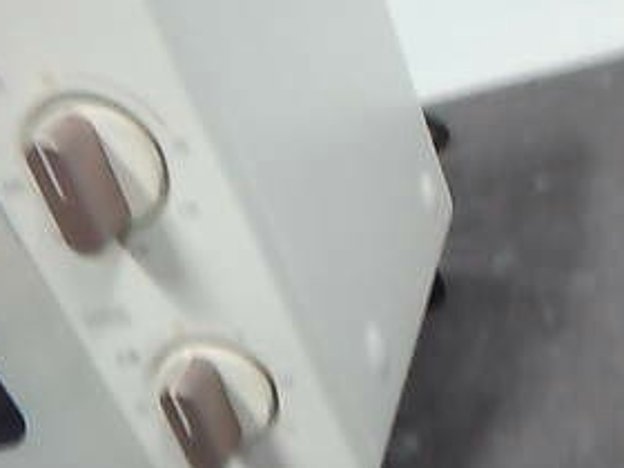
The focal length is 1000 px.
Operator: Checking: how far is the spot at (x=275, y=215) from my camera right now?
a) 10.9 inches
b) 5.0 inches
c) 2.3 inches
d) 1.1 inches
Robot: a
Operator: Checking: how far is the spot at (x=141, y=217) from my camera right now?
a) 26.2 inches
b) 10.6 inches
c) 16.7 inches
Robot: b
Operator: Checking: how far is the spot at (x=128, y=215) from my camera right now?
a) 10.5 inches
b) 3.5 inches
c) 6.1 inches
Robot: a
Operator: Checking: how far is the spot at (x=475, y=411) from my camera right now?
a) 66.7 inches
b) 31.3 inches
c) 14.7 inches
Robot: c
